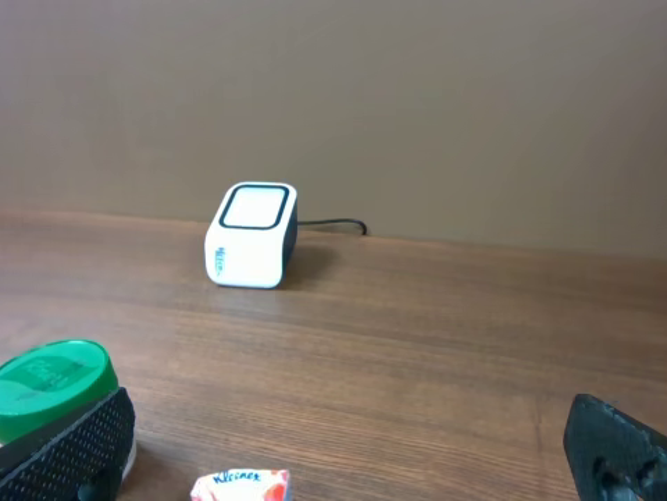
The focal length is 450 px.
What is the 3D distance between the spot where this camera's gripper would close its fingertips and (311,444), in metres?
0.247

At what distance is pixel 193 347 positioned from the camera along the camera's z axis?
42.2 centimetres

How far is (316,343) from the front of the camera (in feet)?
1.393

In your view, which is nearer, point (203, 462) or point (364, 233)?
point (203, 462)

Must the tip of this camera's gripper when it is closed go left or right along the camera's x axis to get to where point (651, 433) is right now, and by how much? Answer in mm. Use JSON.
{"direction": "right", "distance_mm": 49}

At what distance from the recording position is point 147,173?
0.691 meters

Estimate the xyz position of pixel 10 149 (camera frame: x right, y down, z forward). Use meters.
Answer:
(-0.515, -0.161, 0.730)

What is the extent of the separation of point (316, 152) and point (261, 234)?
0.169 metres

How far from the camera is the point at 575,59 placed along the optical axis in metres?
0.490

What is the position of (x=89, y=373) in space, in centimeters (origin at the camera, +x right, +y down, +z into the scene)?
(-14.2, 7.2, 26.6)

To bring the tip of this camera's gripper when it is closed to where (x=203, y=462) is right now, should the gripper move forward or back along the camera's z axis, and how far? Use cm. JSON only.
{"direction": "forward", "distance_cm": 21.2}

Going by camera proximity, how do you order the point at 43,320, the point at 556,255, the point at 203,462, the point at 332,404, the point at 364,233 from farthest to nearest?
the point at 364,233 → the point at 556,255 → the point at 43,320 → the point at 332,404 → the point at 203,462

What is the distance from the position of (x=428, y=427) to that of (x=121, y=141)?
0.595 m

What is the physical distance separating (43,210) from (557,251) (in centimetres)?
80.2

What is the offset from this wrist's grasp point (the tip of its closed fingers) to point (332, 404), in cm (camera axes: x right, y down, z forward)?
(-0.3, 8.6, 25.9)

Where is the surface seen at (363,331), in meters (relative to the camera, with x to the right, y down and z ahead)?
(0.029, 0.079, 0.439)

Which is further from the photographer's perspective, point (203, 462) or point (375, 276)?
point (375, 276)

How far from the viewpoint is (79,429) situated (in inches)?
3.10

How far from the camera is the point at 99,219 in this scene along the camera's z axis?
72.3cm

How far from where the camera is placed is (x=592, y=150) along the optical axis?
527mm

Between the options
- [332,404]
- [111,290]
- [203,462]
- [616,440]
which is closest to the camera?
[616,440]

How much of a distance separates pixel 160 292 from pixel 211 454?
0.807 feet

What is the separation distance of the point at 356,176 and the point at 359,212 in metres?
0.052

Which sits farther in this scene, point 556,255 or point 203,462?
point 556,255

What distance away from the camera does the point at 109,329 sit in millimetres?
451

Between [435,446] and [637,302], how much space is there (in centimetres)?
31.4

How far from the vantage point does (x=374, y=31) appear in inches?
20.79
